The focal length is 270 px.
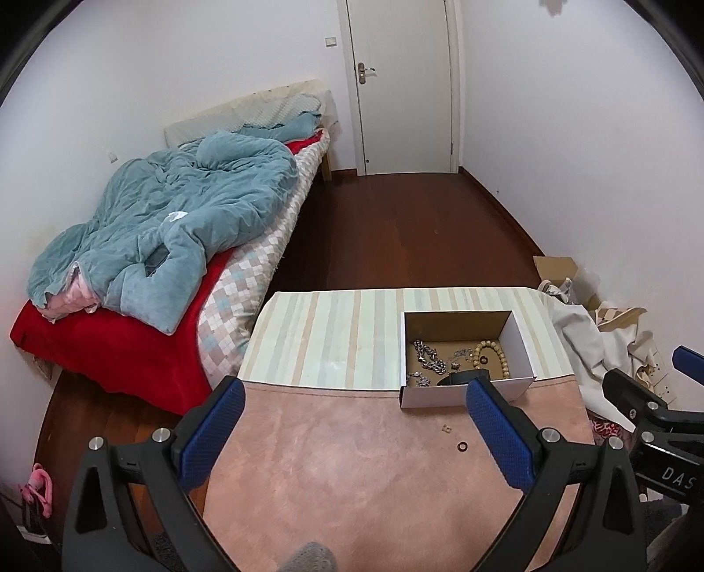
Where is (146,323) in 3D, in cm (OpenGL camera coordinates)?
(-41.2, -5.0, -41.7)

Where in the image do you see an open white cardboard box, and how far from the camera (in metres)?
(515, 341), 0.346 metres

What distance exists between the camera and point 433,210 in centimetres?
168.2

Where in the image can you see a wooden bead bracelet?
(495, 355)

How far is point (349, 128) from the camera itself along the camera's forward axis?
196.8cm

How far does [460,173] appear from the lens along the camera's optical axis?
7.215ft

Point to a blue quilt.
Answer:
(167, 229)

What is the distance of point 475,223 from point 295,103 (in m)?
1.653

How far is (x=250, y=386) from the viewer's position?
0.395 meters

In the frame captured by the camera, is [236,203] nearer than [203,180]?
Yes

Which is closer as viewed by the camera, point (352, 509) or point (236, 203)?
point (352, 509)

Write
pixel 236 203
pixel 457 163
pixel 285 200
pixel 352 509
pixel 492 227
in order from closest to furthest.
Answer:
pixel 352 509
pixel 236 203
pixel 285 200
pixel 492 227
pixel 457 163

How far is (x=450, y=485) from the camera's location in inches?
10.38

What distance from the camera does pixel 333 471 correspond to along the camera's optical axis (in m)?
0.295

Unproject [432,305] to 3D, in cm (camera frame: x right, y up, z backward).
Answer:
(14.5, -1.3, -48.5)

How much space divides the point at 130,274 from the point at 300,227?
1.276 meters

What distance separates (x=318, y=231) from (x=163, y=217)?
95.2 cm

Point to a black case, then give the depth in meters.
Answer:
(462, 377), 0.320 meters

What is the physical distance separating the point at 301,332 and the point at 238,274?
237mm

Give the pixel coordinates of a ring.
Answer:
(462, 445)

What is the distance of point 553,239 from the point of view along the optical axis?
3.384 feet

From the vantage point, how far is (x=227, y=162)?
1104 millimetres
